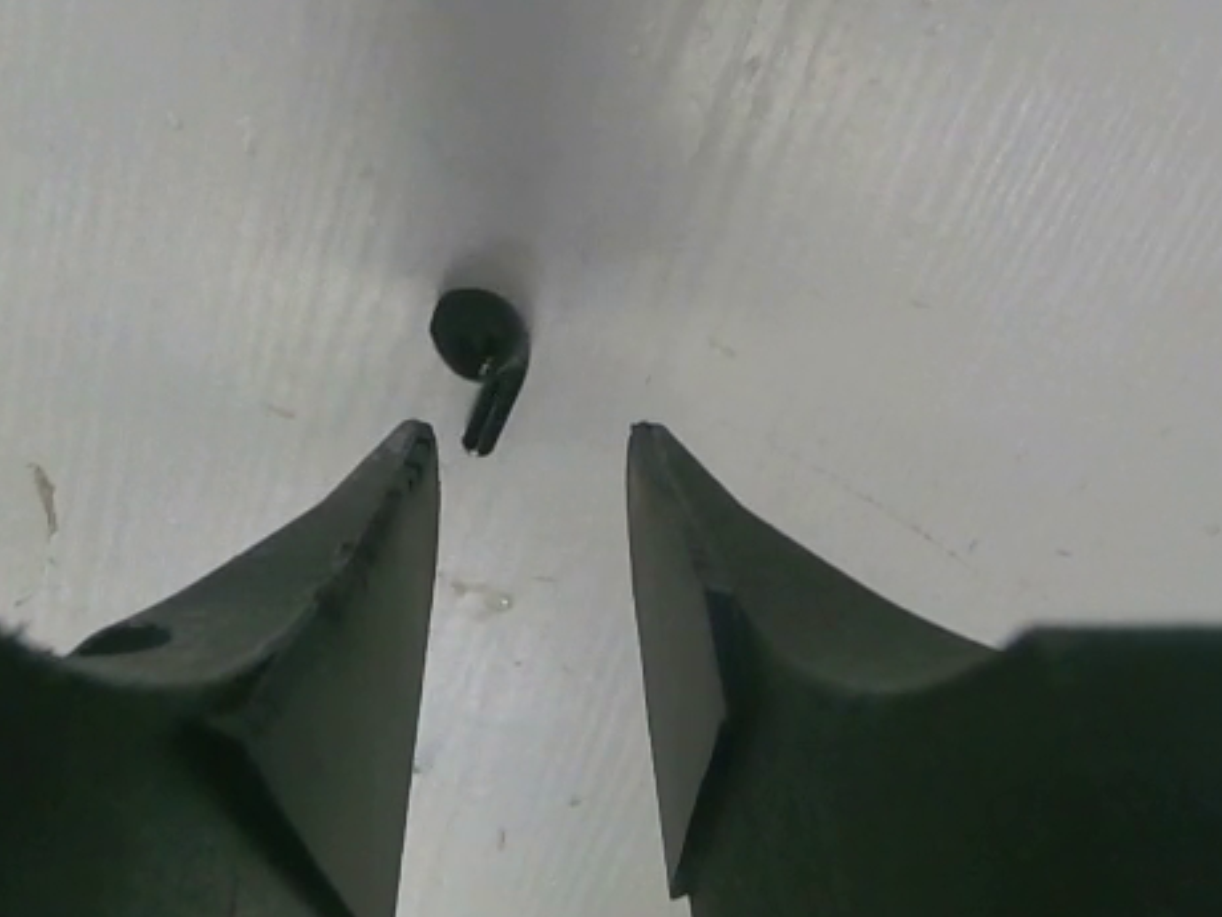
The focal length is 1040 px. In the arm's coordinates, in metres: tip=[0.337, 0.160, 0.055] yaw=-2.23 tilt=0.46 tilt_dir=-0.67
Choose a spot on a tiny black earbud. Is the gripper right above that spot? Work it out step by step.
Tiny black earbud: at (476, 330)
Where the gripper would land: (535, 341)
Error right in the picture ≈ -0.009 m
Error up in the picture ≈ 0.004 m
Picture right, in the arm's axes = (cos(yaw), sin(yaw)) = (cos(-2.23), sin(-2.23)) = (-0.612, -0.790)
Picture up, in the arm's axes = (-sin(yaw), cos(yaw)) = (0.790, -0.612)
Move = error right × picture right + error up × picture up = -0.009 × (-0.612, -0.790) + 0.004 × (0.790, -0.612) = (0.009, 0.005) m
Target = tip + move = (0.337, 0.160) + (0.009, 0.005) = (0.346, 0.165) m
Distance to move = √(0.009² + 0.005²) = 0.010 m
Lined up (within 0.02 m)? 0.010 < 0.02, so yes
